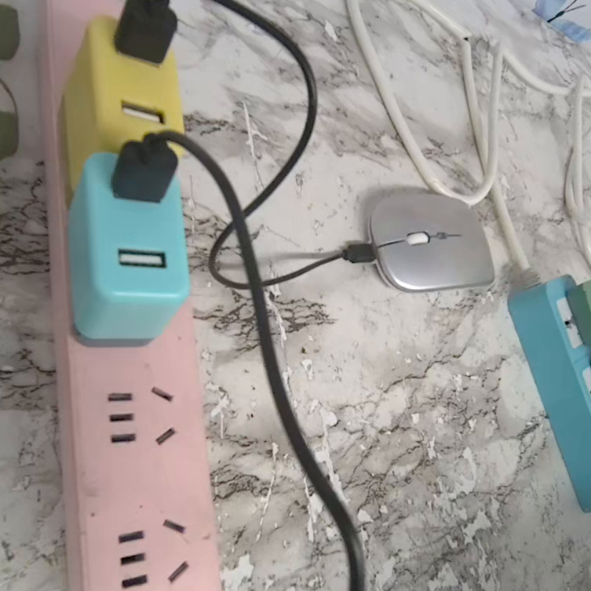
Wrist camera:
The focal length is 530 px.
Input: To place the silver wireless mouse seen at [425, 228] at the teal charger seen at [127, 238], which direction across the image would it travel, left or right?
A: left
B: right
Output: A: left
Input: which way does the pink power strip need to move to get to the silver wireless mouse? left or right?
A: right
B: left
Output: A: right
Input: In the image, to move the teal charger seen at [127, 238] to the pink power strip, is the direction down or up?
A: up
B: down
Output: B: down
Input: On the screen, to get to the teal charger seen at [127, 238], which vertical direction does the yellow charger seen at [122, 100] need to take?
A: down
B: up
Output: A: down
